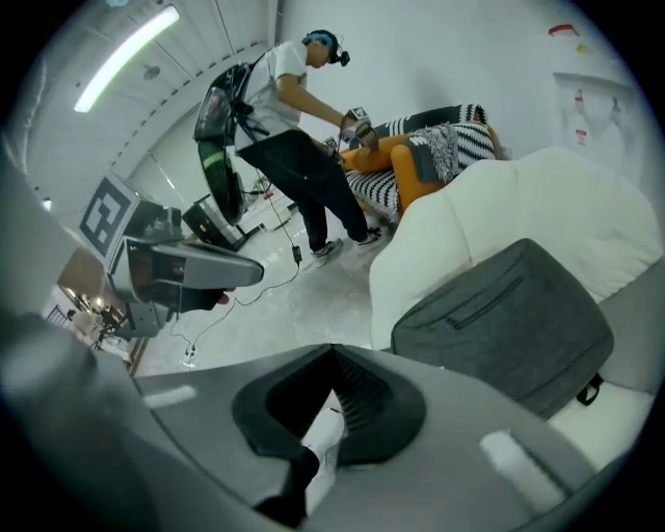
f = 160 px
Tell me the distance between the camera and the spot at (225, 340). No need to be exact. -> 93 cm
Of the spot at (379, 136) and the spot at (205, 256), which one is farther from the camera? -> the spot at (379, 136)
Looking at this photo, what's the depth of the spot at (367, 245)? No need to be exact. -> 93 cm
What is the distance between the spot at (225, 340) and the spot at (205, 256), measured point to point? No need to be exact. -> 117 cm
